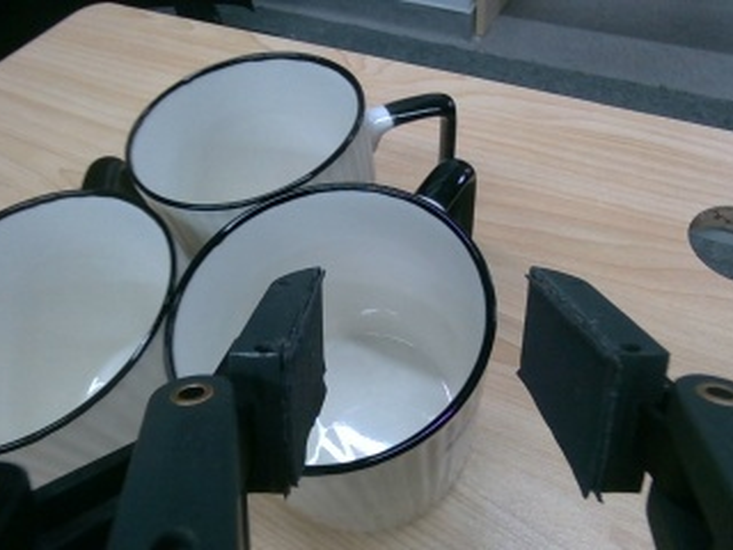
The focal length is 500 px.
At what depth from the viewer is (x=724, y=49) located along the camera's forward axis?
4.139 feet

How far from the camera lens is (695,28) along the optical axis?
52.16 inches

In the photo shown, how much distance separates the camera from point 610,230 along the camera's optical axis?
251 mm

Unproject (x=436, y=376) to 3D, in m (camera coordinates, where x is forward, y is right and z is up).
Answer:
(0.209, 0.030, -0.043)

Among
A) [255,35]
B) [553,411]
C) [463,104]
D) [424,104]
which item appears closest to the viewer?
[553,411]

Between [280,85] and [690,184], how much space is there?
22.0cm

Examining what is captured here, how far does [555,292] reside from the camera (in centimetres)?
8.8

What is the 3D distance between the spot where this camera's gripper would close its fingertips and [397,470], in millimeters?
40

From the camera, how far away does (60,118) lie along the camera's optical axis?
36.6cm

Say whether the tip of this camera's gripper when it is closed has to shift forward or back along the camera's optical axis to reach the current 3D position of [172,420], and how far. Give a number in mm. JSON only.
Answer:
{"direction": "back", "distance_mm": 50}

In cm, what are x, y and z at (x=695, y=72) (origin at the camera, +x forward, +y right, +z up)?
(122.6, 83.6, 51.6)

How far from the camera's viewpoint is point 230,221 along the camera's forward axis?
153 millimetres

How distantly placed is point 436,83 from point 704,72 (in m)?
1.26

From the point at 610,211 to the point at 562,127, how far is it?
0.231 feet

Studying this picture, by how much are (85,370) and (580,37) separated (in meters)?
1.53

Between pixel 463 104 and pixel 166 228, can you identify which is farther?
pixel 463 104

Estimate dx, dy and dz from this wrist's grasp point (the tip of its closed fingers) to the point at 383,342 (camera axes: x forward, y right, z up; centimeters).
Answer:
(10.3, -0.5, -2.3)

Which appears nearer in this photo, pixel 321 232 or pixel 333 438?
pixel 321 232

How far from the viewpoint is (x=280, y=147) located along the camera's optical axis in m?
0.22

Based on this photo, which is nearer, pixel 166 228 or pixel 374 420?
pixel 166 228

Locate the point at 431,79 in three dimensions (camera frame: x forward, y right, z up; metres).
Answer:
(0.342, 0.045, 0.135)

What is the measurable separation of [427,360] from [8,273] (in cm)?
15.8

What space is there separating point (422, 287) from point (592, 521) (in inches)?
4.26

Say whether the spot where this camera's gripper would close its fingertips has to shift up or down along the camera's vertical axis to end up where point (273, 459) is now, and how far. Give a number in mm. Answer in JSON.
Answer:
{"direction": "down", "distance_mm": 21}

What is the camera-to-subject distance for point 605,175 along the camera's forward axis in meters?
0.27

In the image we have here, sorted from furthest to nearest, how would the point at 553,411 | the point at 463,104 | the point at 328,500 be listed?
the point at 463,104 → the point at 328,500 → the point at 553,411

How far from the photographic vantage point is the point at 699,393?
64 mm
